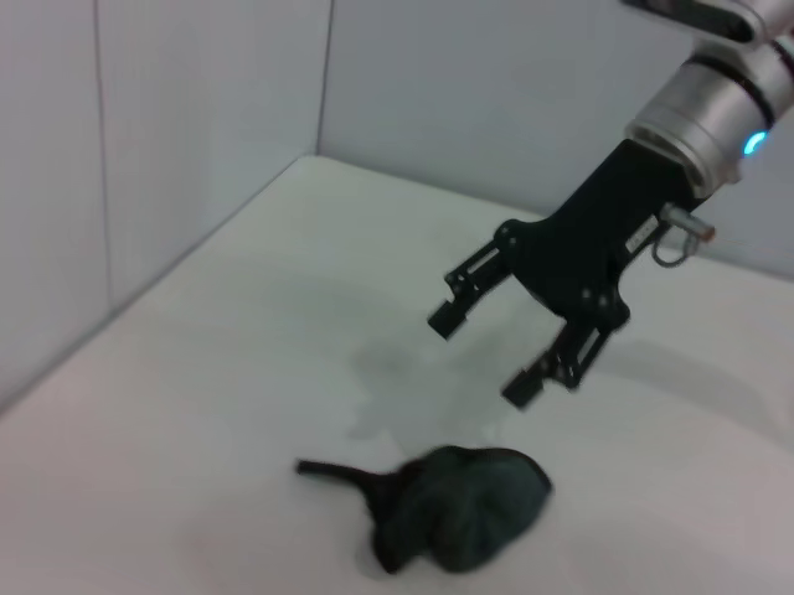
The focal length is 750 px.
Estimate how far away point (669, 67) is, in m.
0.737
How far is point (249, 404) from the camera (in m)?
0.524
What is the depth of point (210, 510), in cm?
44.7
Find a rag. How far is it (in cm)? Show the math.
Position in the image: (459, 508)
Opposite edges: (421, 456), (432, 560)
Apparent size = sqrt((432 - 421)**2 + (560 - 456)**2) = 105 px
True size ~ 6.2 cm
Depth = focal length * true size / apparent size = 750 * 6.2 / 105 = 44.3 cm
